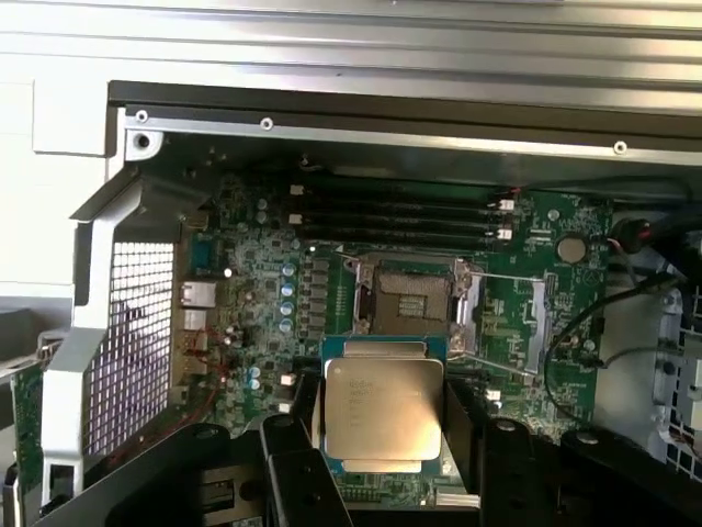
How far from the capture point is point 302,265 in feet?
1.057

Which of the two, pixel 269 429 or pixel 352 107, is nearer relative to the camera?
pixel 269 429

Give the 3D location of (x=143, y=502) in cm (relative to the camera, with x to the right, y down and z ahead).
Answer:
(-3.8, 4.2, 7.8)

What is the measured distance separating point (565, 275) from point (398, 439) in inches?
9.24

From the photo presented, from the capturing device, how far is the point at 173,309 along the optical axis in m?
0.290

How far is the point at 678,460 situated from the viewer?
31.7cm

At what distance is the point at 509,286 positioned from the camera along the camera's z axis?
0.320m

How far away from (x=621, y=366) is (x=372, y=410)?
0.284 meters

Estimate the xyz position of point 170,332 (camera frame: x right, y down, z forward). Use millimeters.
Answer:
(-120, 43, 288)

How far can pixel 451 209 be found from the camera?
317mm

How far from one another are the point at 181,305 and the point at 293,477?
240 millimetres

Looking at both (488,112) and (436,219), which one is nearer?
(488,112)

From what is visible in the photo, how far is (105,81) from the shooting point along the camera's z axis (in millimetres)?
168

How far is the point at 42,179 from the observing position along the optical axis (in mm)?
346

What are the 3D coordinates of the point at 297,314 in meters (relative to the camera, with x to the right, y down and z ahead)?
(-0.039, 0.034, 0.324)

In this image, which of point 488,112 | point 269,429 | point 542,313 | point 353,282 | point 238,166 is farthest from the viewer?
point 353,282

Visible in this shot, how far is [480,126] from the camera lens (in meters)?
0.166

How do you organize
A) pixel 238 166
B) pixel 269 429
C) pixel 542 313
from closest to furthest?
pixel 269 429, pixel 542 313, pixel 238 166

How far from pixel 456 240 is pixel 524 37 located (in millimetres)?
168

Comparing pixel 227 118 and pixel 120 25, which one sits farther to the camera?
pixel 120 25

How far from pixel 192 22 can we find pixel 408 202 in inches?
8.79

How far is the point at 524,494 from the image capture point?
76mm

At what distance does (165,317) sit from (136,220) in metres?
0.096
